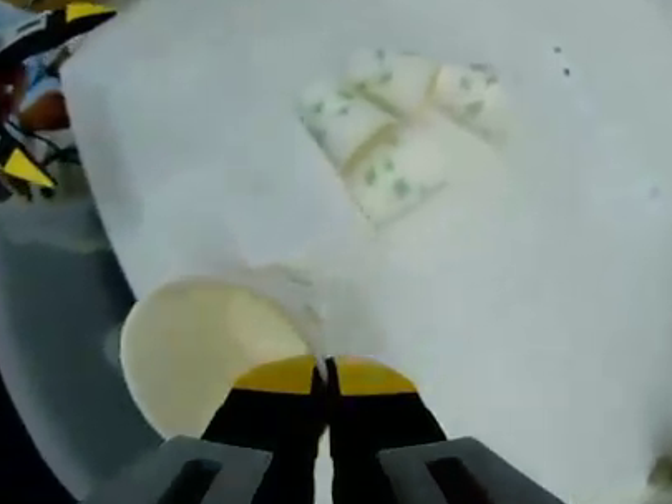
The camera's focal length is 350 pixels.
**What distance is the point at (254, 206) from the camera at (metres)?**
0.357 m

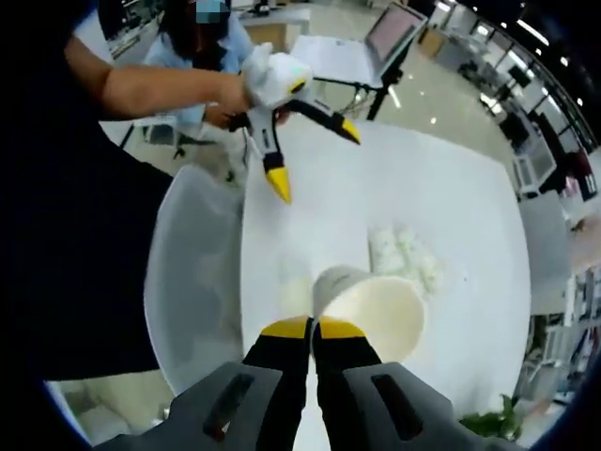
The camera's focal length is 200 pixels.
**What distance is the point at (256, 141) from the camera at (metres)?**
0.227 m

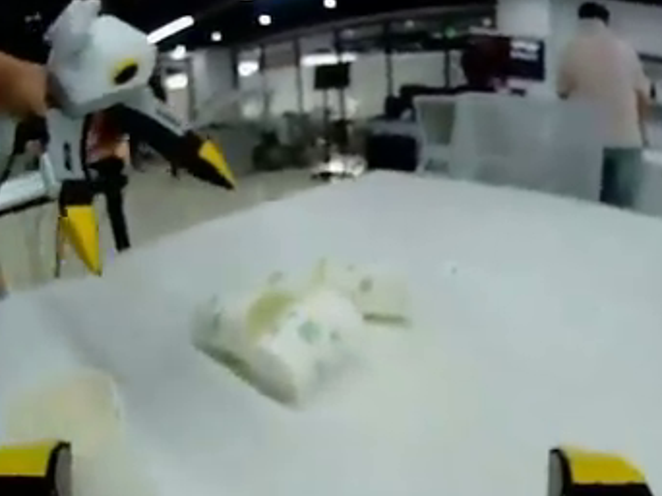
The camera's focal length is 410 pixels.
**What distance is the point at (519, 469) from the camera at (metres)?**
0.228 m

